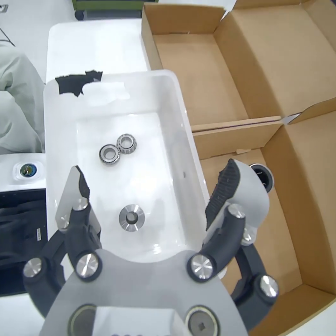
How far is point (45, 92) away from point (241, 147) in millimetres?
345

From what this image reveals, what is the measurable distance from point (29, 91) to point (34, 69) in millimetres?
87

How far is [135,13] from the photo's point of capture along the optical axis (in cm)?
110.4

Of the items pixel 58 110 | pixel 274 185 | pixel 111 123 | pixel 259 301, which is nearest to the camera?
pixel 259 301

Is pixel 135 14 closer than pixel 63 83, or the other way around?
pixel 63 83

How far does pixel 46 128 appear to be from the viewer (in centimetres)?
17.3

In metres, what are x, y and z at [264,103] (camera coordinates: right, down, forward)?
(0.199, -0.134, 0.320)

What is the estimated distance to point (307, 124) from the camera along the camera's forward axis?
27.4 centimetres

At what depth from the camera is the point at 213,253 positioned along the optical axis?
0.227 feet

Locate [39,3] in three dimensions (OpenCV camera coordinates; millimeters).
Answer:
(-1087, -1422, 984)

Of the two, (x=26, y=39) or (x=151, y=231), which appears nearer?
(x=151, y=231)

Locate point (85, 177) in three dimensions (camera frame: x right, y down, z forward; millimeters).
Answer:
(-149, 18, 259)

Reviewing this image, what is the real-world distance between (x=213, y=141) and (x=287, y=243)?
0.251m

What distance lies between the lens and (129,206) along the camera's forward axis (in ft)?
0.730

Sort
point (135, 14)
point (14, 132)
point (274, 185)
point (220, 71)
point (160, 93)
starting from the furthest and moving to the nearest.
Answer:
point (135, 14), point (14, 132), point (220, 71), point (274, 185), point (160, 93)

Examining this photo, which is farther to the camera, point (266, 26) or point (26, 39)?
point (26, 39)

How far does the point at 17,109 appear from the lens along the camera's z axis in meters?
0.399

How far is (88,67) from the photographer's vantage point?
0.306 metres

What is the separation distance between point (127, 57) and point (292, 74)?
0.364 m

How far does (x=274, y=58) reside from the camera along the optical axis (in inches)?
12.51

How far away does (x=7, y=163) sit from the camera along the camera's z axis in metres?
0.424

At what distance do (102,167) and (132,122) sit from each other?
10.8cm

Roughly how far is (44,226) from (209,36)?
31.70 inches
